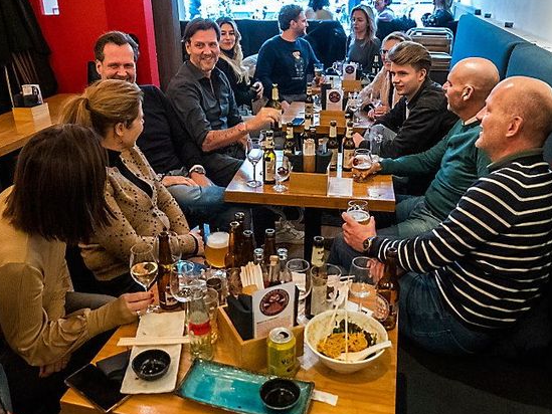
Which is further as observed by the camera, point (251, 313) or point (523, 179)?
point (523, 179)

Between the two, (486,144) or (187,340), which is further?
(486,144)

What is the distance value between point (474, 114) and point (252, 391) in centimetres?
198

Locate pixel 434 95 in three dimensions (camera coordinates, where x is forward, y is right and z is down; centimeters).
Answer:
(326, 101, -71)

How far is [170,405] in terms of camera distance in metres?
1.29

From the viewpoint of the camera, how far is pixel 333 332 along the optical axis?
148 centimetres

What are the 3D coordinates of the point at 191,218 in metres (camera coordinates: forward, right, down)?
(3.02, -0.51, 0.07)

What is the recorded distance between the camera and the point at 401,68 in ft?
10.7

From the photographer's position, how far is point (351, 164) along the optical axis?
110 inches

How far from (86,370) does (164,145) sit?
2.05m

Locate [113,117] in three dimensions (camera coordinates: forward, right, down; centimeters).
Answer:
(210, -69, -38)

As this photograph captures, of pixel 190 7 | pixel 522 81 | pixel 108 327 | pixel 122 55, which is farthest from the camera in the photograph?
pixel 190 7

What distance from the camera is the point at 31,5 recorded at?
4685 mm

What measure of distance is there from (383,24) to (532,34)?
4.32 m

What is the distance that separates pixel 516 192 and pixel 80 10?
450 cm

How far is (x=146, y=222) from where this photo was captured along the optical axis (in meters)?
2.27

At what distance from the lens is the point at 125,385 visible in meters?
1.34

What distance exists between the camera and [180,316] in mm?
1583

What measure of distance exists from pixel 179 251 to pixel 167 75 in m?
4.20

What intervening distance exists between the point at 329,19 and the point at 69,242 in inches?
233

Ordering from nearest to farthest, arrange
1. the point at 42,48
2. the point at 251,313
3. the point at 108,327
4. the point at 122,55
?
1. the point at 251,313
2. the point at 108,327
3. the point at 122,55
4. the point at 42,48

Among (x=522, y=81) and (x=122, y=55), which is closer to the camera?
(x=522, y=81)

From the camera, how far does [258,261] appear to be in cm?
180
